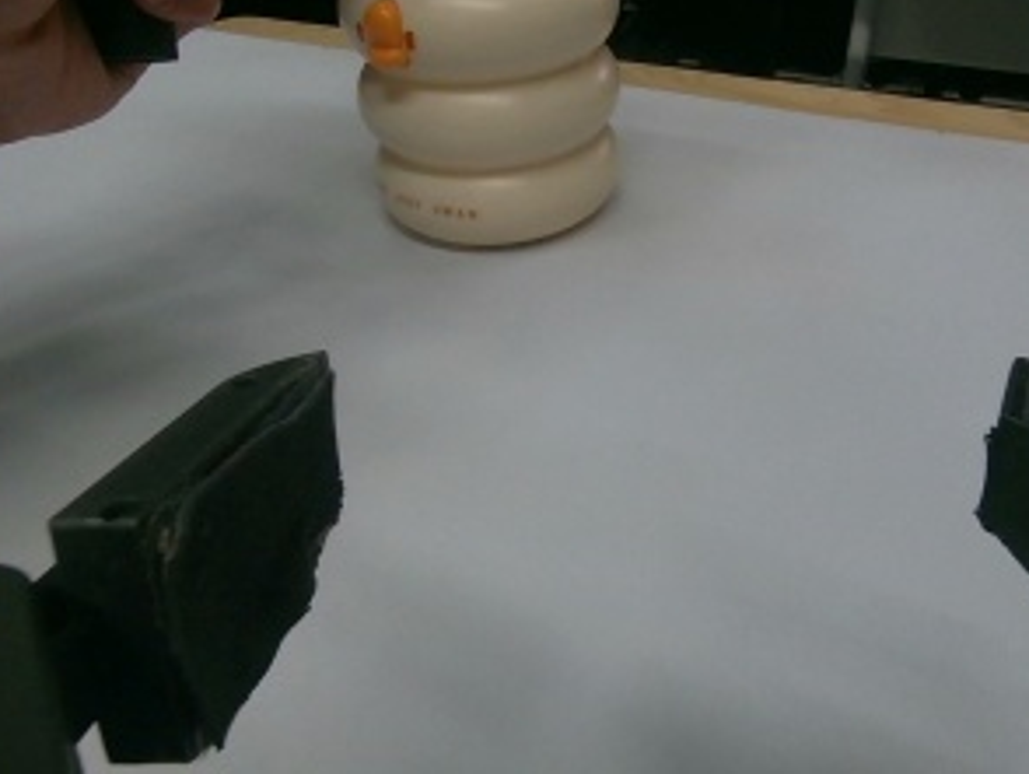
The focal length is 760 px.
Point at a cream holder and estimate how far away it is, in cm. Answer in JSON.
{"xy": [488, 82], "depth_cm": 26.0}
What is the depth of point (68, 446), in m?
0.224
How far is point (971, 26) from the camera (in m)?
1.483
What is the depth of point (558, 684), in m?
0.162
